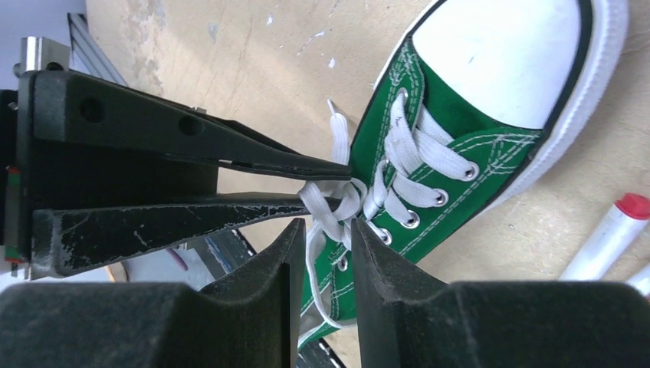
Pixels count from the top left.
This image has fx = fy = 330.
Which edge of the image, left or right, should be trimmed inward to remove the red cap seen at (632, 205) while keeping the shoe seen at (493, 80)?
Right
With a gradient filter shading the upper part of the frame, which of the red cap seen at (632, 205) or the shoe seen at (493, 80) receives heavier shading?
The shoe
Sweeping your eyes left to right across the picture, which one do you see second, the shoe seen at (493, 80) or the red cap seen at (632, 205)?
The red cap
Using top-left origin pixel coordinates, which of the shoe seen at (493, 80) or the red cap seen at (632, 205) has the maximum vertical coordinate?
The red cap
